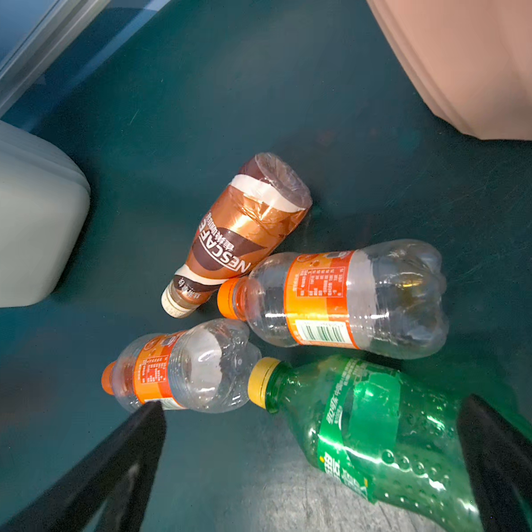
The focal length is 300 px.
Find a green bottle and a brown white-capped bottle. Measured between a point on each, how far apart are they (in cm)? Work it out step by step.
Green bottle: pixel (371, 424), depth: about 14.9 cm
Brown white-capped bottle: pixel (261, 205), depth: about 20.2 cm
Offset across the image: about 12.6 cm
Depth offset = 20.2 - 14.9 = 5.3 cm
Straight-line distance = sqrt(offset across the image^2 + depth offset^2) = sqrt(12.6^2 + 5.3^2) = 13.7 cm
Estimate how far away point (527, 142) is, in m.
0.187
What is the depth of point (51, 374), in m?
0.400
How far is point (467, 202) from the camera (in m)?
0.197
